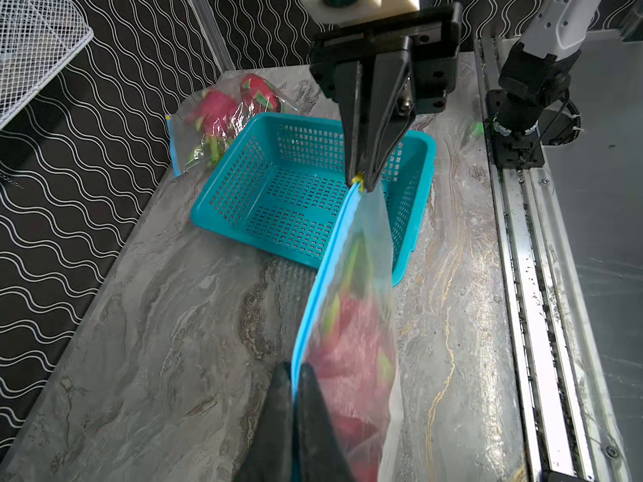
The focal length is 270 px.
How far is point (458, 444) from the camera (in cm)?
32.4
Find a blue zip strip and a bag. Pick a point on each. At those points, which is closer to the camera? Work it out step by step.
Blue zip strip: at (324, 276), depth ≈ 10.9 cm
Bag: at (212, 116), depth ≈ 58.1 cm
Compare the depths: 10.9 < 58.1
Answer: blue zip strip
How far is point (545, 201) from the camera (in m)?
0.439
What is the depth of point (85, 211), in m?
0.542
